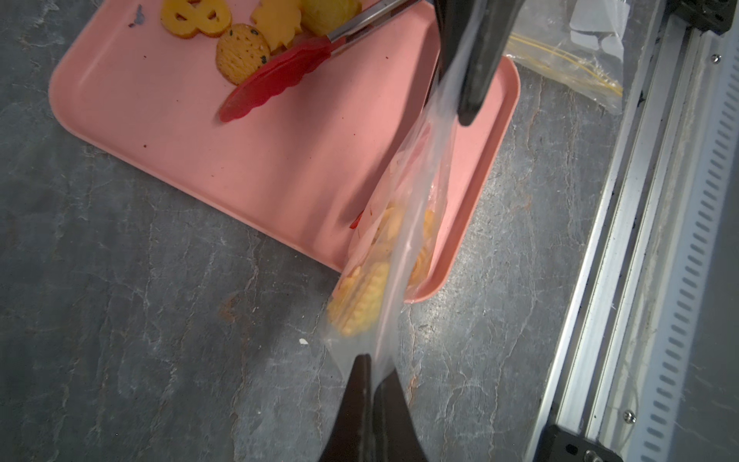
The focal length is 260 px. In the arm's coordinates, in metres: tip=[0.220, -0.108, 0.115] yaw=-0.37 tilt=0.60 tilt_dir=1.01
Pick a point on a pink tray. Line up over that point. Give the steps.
Pink tray: at (288, 167)
Going straight down, the gripper lands at: (354, 311)
Error right in the image ≈ -0.052 m
Error up in the image ≈ 0.104 m
Image right, in the arm's axes = (cos(yaw), sin(yaw)) = (cos(-0.37), sin(-0.37)) = (0.932, -0.362)
Image up, in the arm's axes = (-sin(yaw), cos(yaw)) = (0.362, 0.932)
Move = error right × image right + error up × image up = -0.052 × (0.932, -0.362) + 0.104 × (0.362, 0.932) = (-0.011, 0.116) m
Goal = tip + move = (0.220, -0.108) + (-0.011, 0.116) = (0.209, 0.008) m
Length of the move = √((-0.011)² + 0.116²) = 0.117 m
Lined up already (within 0.02 m)? 0.117 ≥ 0.02, so no
